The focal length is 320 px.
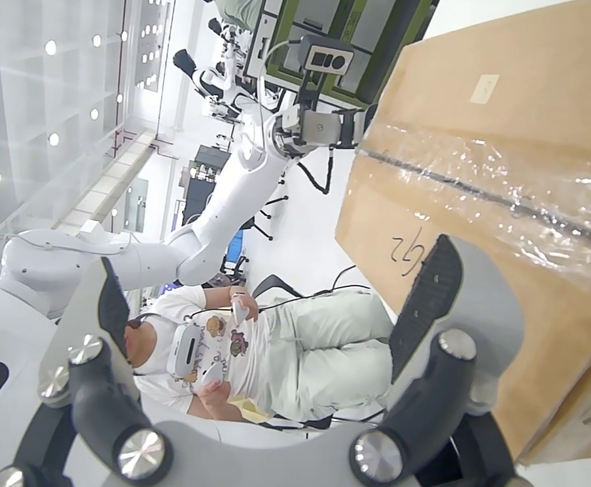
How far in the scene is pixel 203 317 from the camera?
934 mm

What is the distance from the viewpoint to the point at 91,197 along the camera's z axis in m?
5.378

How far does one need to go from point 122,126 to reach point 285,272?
5214 millimetres

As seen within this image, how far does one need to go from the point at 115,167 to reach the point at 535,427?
6.722 m

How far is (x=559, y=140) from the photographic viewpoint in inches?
6.44

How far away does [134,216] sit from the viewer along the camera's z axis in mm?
5543

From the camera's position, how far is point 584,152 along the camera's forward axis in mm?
150

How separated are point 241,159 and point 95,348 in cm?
50.2

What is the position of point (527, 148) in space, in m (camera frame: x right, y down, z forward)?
(0.134, -0.055, 0.181)

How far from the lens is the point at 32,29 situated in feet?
12.259

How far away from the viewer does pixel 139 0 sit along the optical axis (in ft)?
17.404

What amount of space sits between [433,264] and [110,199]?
6381 millimetres

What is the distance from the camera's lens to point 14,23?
3465mm

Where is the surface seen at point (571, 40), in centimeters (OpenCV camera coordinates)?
(15.4, -11.3, 16.6)

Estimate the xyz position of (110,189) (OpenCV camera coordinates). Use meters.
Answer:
(-3.403, -0.984, 5.466)

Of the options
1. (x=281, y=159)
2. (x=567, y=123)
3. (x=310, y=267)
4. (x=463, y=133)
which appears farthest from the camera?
(x=310, y=267)

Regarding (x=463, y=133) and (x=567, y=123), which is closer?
(x=567, y=123)

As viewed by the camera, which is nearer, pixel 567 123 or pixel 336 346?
pixel 567 123

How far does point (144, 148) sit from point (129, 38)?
2072 mm

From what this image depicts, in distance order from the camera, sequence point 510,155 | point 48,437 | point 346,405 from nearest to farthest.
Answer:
point 48,437 < point 510,155 < point 346,405

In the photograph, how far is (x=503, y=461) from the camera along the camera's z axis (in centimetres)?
6.4

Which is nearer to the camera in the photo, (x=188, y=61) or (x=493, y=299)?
(x=493, y=299)

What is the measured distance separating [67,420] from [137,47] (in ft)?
23.976
